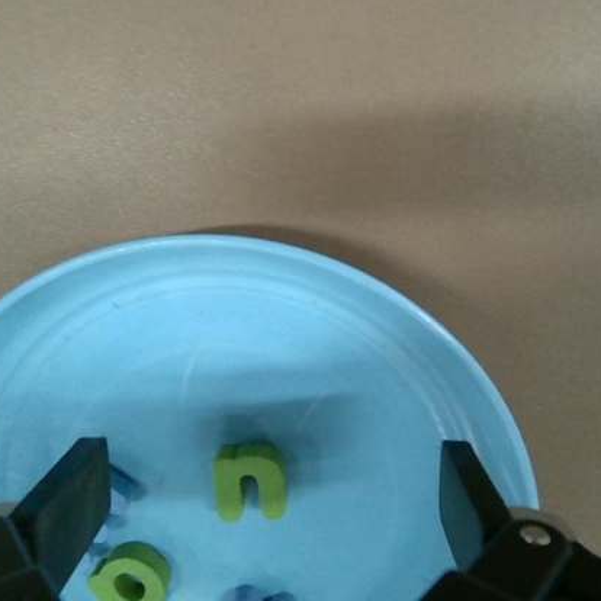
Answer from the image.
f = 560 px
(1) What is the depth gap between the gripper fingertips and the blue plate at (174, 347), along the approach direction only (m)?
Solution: approx. 0.023 metres
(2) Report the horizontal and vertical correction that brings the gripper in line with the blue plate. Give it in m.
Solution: left by 0.034 metres / up by 0.031 metres
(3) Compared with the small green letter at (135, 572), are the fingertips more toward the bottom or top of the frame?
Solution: top
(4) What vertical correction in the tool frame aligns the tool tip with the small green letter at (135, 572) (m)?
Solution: down by 0.048 metres
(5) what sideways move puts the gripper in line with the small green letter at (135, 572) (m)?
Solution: left by 0.049 metres
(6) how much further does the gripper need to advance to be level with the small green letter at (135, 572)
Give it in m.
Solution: approx. 0.023 metres
